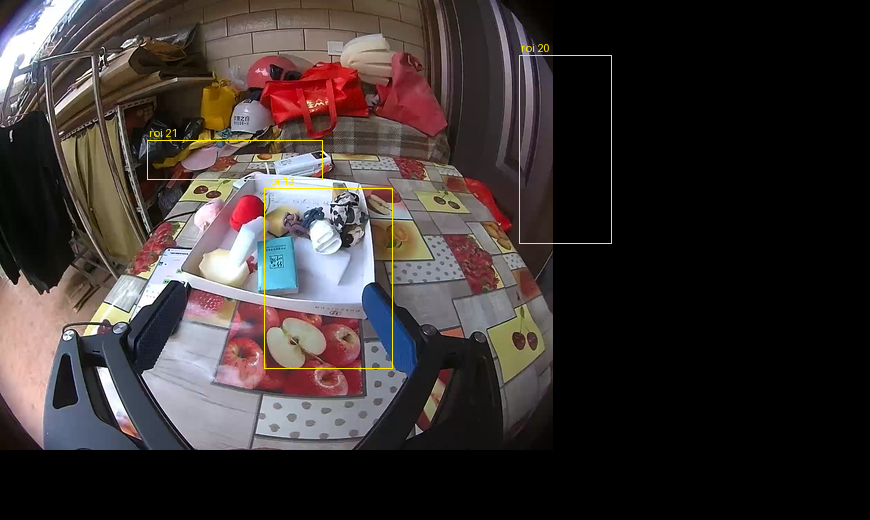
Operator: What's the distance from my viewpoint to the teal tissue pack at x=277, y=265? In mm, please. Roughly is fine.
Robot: 266
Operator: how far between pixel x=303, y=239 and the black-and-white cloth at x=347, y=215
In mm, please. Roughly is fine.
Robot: 79
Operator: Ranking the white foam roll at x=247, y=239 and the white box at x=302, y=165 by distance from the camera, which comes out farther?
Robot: white box
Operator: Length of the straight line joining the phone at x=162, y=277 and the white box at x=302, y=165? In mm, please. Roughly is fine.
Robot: 413
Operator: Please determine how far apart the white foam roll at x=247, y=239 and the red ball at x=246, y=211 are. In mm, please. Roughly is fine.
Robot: 93
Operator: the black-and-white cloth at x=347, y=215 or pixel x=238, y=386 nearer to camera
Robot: pixel x=238, y=386
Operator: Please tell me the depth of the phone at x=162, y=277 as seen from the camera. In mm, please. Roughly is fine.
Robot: 294
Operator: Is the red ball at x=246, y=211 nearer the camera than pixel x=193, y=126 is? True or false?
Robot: True.
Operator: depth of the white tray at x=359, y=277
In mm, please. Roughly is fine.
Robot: 280
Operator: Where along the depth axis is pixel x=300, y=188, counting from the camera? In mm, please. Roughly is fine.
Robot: 469
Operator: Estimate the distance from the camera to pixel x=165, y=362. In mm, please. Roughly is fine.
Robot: 191
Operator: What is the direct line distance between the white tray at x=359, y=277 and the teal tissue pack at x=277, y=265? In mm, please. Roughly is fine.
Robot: 121
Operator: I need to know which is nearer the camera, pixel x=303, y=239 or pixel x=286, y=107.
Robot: pixel x=303, y=239
